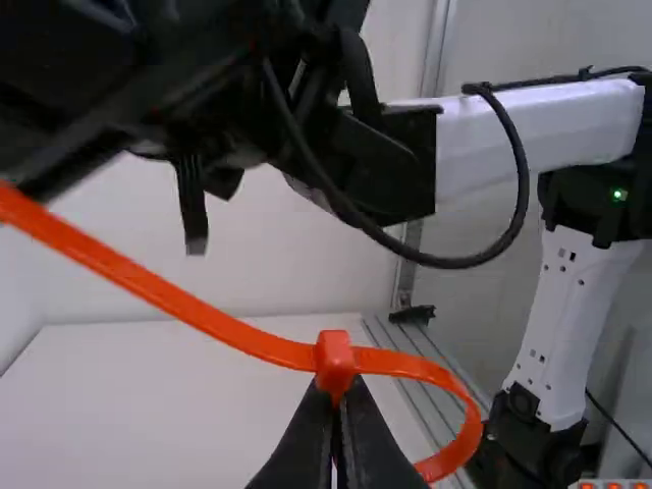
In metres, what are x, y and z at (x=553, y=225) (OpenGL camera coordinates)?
(0.198, 0.021, -0.357)

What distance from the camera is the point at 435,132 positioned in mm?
204

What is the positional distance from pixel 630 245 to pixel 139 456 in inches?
24.45

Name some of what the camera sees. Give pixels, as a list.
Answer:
- strap (154, 291)

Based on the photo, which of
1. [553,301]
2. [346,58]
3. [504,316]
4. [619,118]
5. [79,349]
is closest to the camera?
[346,58]

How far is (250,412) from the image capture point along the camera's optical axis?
0.629m

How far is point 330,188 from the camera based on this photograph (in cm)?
17.2

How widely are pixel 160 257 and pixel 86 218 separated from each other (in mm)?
153

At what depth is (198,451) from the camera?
21.59 inches

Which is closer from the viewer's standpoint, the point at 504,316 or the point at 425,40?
the point at 425,40

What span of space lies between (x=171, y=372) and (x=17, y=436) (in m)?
0.221

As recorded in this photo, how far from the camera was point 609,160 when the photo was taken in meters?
0.293

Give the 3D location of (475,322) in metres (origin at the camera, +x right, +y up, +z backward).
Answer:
(0.379, -0.200, -1.071)

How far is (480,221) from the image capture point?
95.7 cm

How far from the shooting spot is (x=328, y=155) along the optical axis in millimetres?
175

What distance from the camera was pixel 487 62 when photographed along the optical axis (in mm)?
804

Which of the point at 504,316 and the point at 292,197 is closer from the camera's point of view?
the point at 292,197

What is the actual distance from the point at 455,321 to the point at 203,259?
25.88 inches
